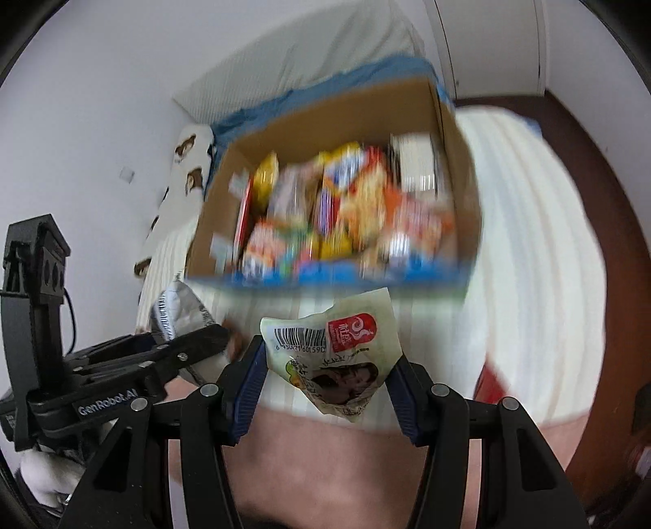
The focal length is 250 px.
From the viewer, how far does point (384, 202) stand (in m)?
0.272

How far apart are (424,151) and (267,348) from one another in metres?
0.278

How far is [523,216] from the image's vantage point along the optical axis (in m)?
0.209

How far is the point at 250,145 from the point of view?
362 millimetres

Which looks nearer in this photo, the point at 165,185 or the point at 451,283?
the point at 451,283

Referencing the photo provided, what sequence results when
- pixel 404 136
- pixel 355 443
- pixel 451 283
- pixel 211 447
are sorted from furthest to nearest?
pixel 404 136
pixel 355 443
pixel 451 283
pixel 211 447

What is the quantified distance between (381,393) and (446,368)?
7.4cm

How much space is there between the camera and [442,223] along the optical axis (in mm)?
249

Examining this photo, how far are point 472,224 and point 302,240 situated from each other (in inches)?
7.76

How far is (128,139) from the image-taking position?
923 millimetres

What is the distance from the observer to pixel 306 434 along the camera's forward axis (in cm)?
26.8

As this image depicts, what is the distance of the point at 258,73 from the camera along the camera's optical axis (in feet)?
3.711

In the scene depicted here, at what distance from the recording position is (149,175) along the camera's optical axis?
108.2cm

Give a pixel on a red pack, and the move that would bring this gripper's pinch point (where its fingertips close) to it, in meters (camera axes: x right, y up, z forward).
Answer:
(492,383), offset (0.165, -0.070, 0.058)

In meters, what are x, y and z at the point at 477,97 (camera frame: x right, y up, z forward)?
(1.106, 1.270, 1.198)

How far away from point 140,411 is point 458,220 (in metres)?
0.286

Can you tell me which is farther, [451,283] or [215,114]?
[215,114]

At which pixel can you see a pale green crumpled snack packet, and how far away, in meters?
[338, 358], 0.106 meters

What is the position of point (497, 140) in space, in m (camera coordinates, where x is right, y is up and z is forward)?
(0.246, 0.190, 0.252)
